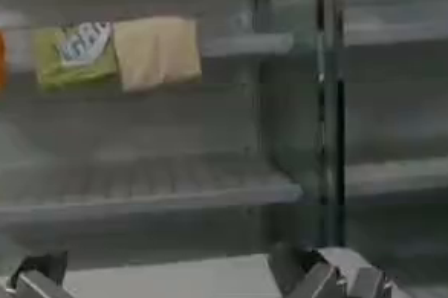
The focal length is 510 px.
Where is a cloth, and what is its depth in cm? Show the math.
Position in the image: (158, 51)
Opposite edges: (118, 58), (197, 45)
Size in pixels = √((197 - 118)² + (58 - 45)²) = 80 px
Real size ≈ 18.4 cm
Depth = focal length · real size / size in pixels = 510 · 18.4 / 80 = 117.3 cm
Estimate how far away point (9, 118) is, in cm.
156.6
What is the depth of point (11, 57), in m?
1.19
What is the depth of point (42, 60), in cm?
116.7
